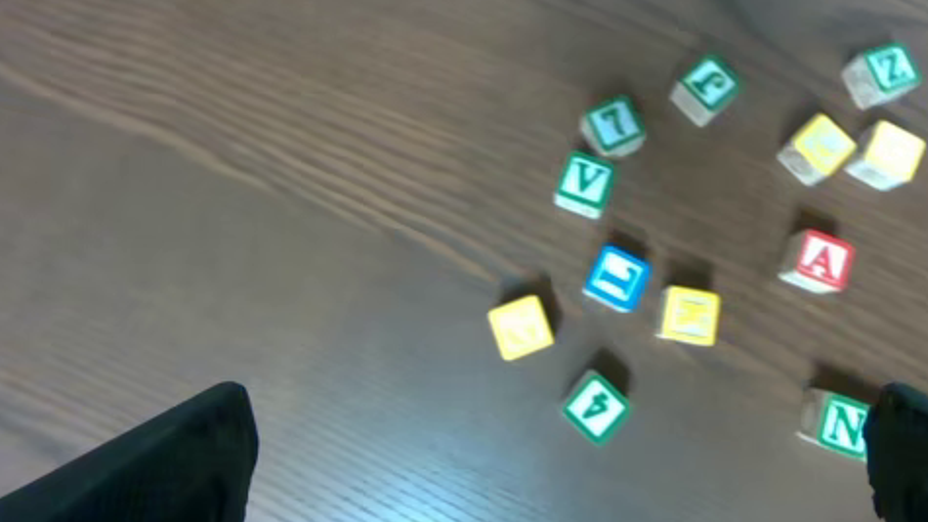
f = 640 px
[request] Which is horizontally closer to the right edge of the image, the yellow cube seen at (518, 319) or the yellow-topped cube seen at (884, 165)?
[reply] the yellow-topped cube
[request] Compared with the yellow cube seen at (518, 319), which side edge of the frame is the yellow-topped cube seen at (884, 165) closer to, right or left?
[reply] right
[request] If a waterline drawn on the image rose steadily from its bottom edge, which of the yellow-topped cube seen at (884, 165) or the yellow cube seen at (518, 319) would it reach first?
[reply] the yellow cube
